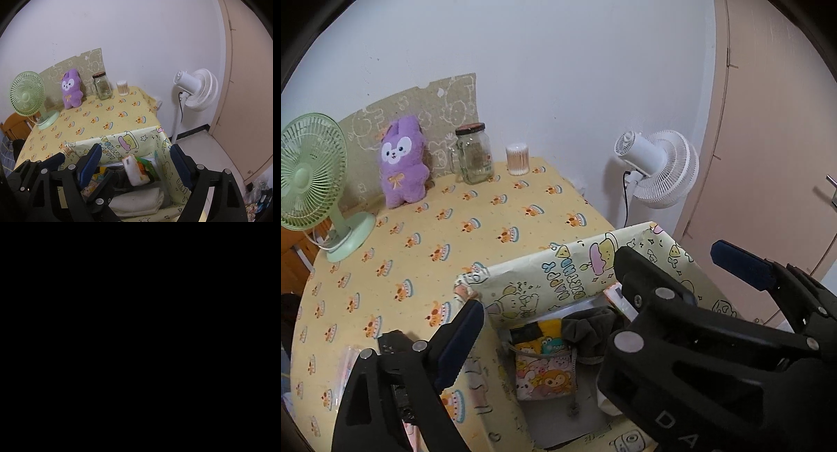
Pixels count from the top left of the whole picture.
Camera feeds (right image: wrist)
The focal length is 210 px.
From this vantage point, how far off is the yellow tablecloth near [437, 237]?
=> about 32.8 centimeters
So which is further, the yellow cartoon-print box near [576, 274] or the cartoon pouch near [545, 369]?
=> the yellow cartoon-print box
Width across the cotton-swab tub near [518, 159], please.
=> about 5.5 centimeters
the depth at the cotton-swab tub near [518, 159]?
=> about 47.8 centimeters
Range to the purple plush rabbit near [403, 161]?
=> about 36.1 centimeters
